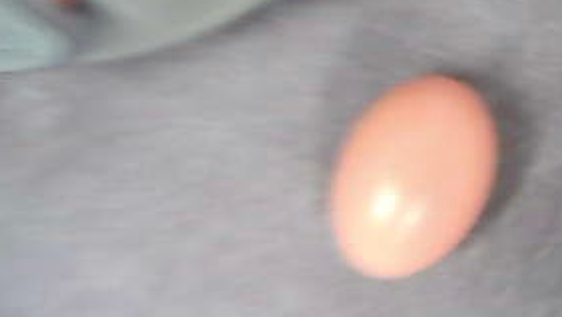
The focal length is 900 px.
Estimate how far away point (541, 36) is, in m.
0.274
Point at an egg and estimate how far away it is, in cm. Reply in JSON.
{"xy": [415, 178], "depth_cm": 24.7}
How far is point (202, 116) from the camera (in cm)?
30.4
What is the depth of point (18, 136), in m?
0.323
